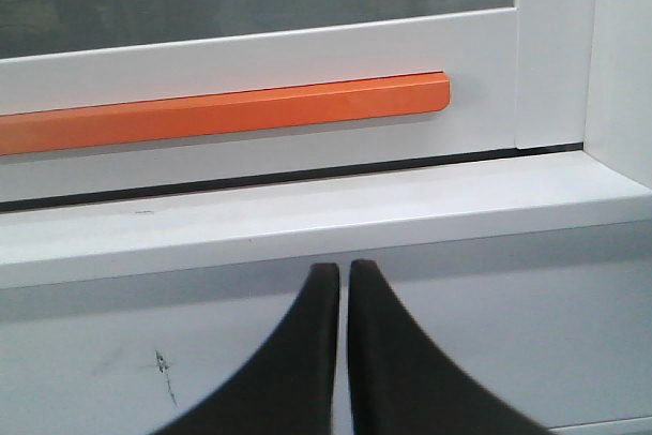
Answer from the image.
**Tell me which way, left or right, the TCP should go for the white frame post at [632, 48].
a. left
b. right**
b.

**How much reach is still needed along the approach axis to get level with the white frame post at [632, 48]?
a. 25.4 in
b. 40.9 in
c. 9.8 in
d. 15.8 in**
c.

